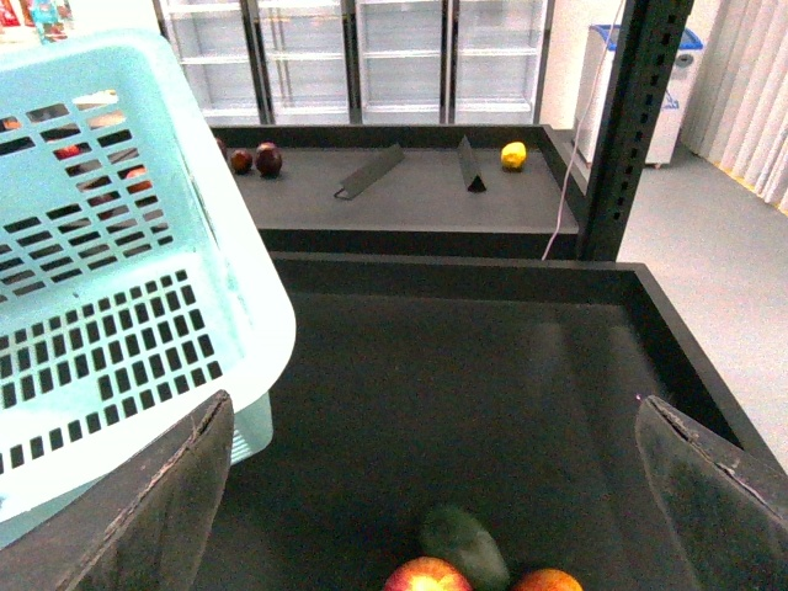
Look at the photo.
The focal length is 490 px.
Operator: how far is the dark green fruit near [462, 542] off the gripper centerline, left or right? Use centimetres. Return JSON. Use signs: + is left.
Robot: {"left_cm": -5.4}
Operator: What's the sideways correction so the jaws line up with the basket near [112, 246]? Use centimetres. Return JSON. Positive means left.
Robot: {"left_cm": 24.9}
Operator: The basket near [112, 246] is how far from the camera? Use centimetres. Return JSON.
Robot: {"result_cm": 41.5}
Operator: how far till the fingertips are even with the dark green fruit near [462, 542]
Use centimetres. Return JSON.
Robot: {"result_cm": 20.2}
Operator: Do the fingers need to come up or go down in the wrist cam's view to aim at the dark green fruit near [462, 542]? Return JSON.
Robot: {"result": "down"}
